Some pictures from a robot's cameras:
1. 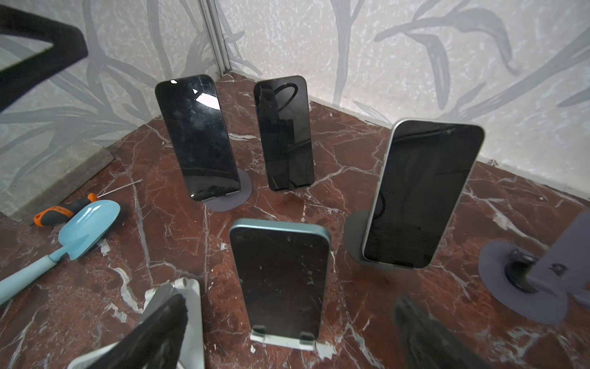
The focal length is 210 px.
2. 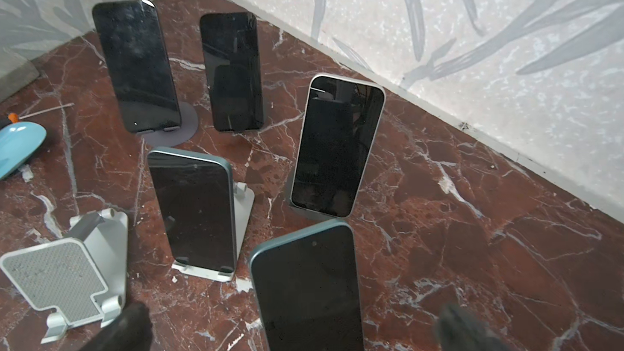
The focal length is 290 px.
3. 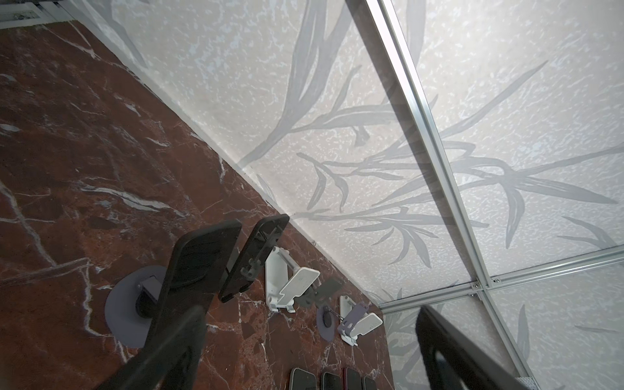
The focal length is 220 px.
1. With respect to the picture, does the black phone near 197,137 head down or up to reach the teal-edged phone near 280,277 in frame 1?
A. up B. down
B
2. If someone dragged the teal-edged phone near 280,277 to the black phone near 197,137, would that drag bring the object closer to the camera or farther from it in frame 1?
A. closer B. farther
B
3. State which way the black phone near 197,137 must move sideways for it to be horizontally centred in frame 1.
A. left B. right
B
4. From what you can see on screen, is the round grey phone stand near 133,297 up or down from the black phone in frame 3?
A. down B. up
B
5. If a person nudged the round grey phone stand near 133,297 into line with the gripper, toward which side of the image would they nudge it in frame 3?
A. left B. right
B
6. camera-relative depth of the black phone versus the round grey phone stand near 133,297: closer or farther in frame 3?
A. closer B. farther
B
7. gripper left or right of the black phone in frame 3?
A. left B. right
B
